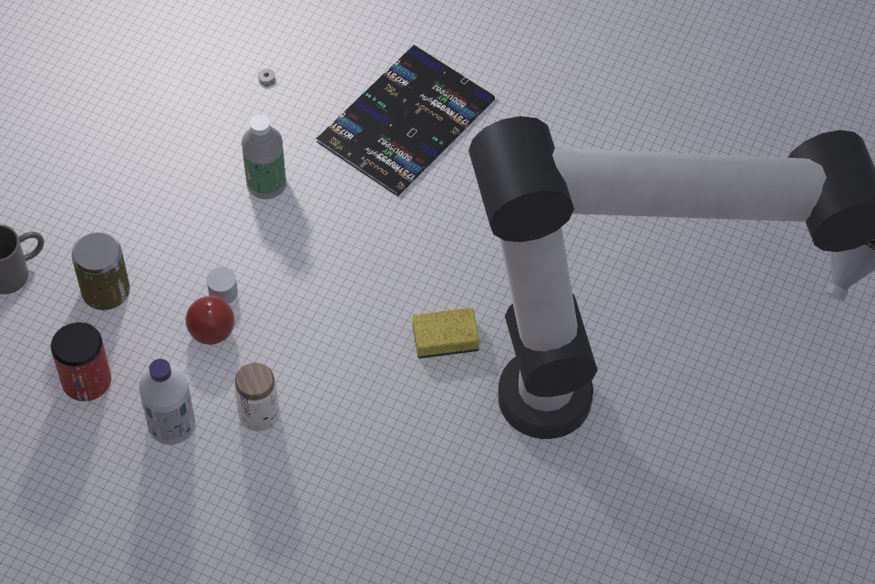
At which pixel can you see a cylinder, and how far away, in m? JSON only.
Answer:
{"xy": [222, 284], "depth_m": 3.033}

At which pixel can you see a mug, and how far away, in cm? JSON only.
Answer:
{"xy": [15, 258], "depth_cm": 301.2}

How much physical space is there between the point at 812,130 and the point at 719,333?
42.3cm

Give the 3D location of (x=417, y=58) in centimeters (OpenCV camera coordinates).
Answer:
(-3.2, -38.2, 330.4)

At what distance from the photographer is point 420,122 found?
3.234 metres

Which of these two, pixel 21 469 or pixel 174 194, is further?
pixel 174 194

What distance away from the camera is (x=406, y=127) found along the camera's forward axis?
3.229 metres

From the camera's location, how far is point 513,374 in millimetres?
2957

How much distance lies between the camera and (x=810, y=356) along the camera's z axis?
301.8 centimetres

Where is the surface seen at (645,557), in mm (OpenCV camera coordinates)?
(294, 375, 2839)

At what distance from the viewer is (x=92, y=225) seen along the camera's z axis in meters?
3.134

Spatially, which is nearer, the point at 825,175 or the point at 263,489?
the point at 825,175

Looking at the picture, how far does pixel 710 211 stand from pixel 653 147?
2.398 feet

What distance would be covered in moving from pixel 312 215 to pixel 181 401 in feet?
1.441

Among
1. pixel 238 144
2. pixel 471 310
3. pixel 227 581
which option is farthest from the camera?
pixel 238 144

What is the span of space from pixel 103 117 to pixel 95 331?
1.592 feet

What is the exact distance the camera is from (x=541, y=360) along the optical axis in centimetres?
277.3

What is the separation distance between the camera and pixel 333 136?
3218mm

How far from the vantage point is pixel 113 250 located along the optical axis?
9.770 ft
